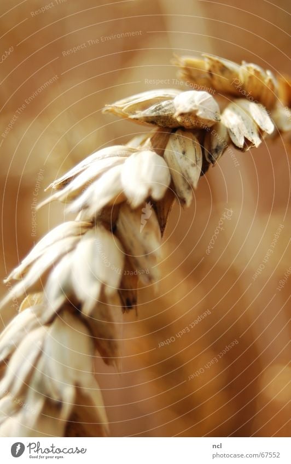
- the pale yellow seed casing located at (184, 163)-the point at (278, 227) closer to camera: the pale yellow seed casing located at (184, 163)
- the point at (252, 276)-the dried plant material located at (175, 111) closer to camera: the dried plant material located at (175, 111)
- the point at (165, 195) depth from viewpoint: 74mm
